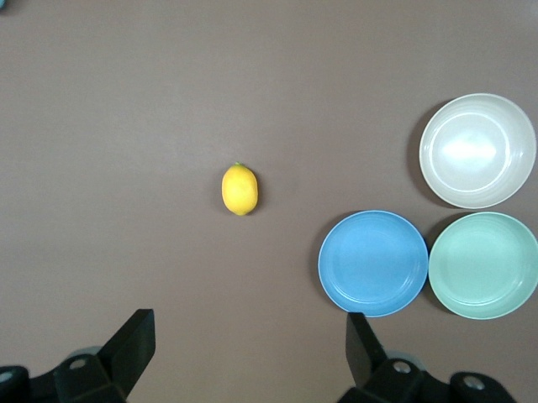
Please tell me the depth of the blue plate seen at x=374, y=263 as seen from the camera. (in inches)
23.8 inches
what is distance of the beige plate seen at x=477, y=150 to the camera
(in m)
0.575 meters
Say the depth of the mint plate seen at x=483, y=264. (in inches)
23.5 inches
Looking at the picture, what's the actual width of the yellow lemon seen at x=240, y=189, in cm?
6.3 centimeters
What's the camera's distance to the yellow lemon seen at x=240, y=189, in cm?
54.6 centimeters
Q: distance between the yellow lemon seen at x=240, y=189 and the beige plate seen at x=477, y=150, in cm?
42.4 centimeters
